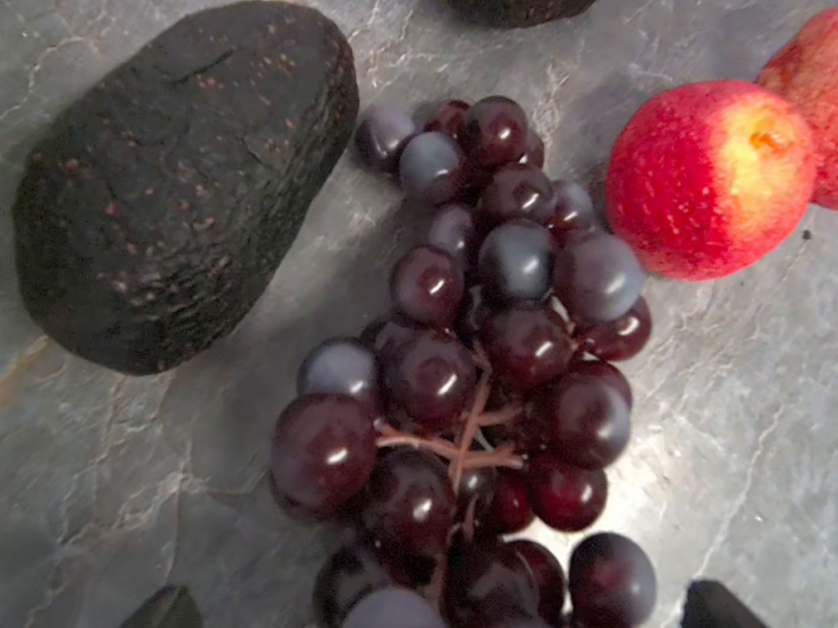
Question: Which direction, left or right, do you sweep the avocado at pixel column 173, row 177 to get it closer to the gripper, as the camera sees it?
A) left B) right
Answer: B

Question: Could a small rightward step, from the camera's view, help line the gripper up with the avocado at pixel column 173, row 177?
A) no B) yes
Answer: A

